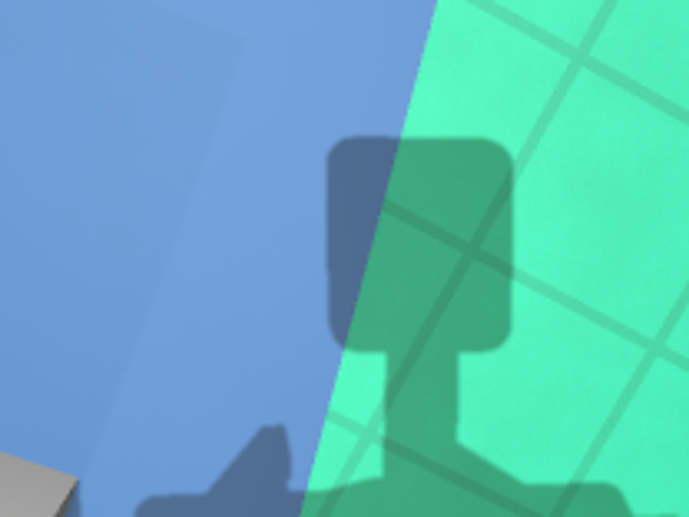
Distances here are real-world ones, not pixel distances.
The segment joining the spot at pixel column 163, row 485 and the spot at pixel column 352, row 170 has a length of 95 millimeters.
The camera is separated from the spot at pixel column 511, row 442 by 232 millimeters.
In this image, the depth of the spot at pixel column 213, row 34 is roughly 208 millimeters.
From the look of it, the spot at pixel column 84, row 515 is 234 millimeters from the camera.
